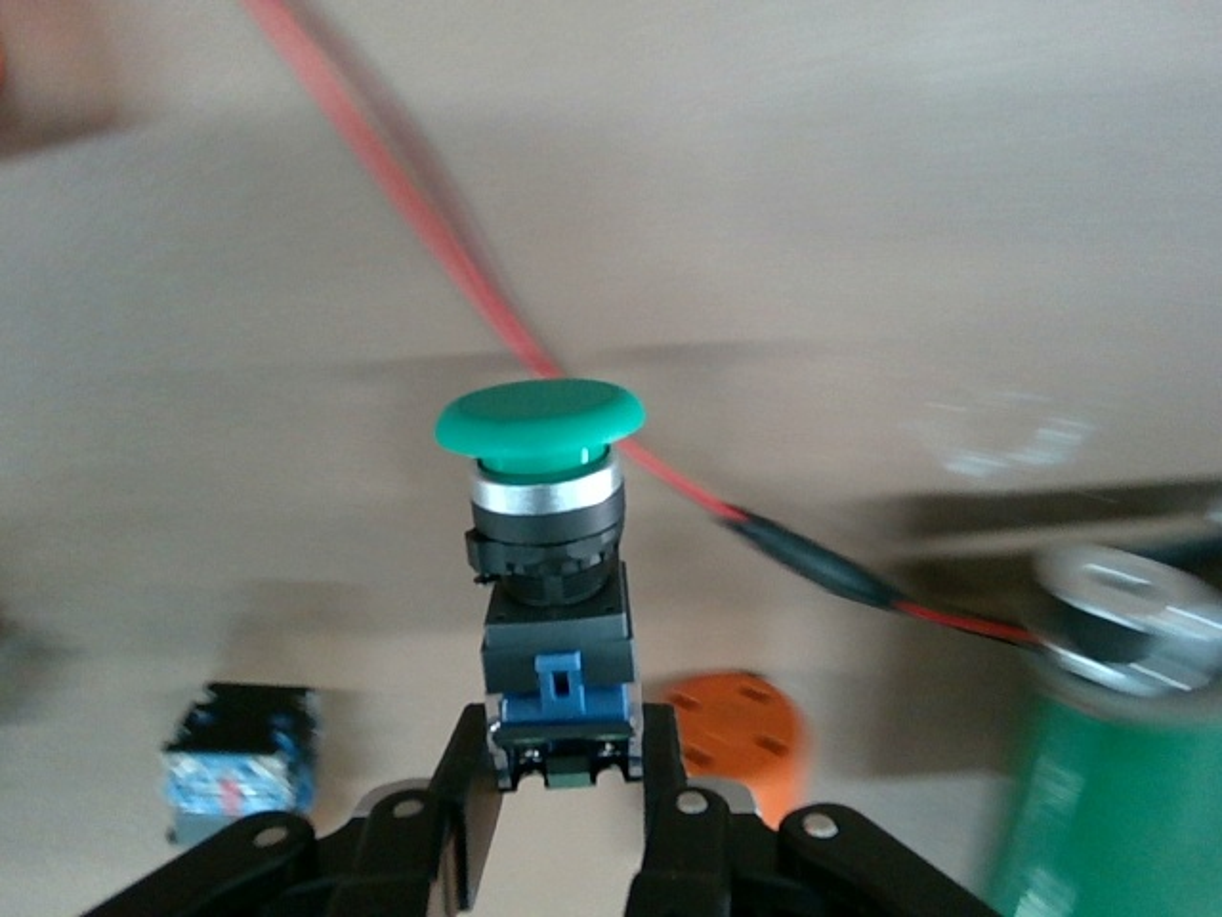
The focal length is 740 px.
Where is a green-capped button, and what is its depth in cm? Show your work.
Pixel: (531, 428)
Edges: (436, 426), (638, 426)
Size in pixels = 638 - 436 = 202 px
True size ~ 3.6 cm
Distance = focal length * true size / size in pixels = 740 * 3.6 / 202 = 13.2 cm
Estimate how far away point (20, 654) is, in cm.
22.0
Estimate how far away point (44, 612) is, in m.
0.214
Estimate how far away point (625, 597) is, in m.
0.136
